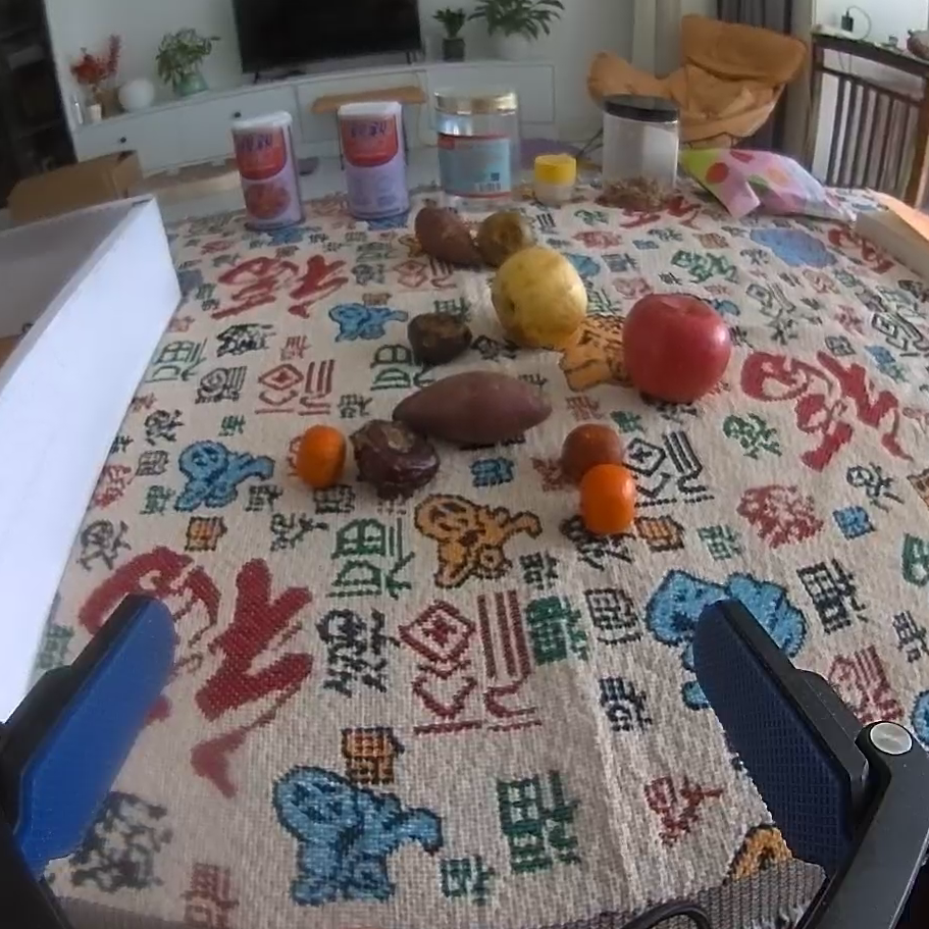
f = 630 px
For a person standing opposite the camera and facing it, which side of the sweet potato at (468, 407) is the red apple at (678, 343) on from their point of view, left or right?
left

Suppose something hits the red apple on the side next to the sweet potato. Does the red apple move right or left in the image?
right

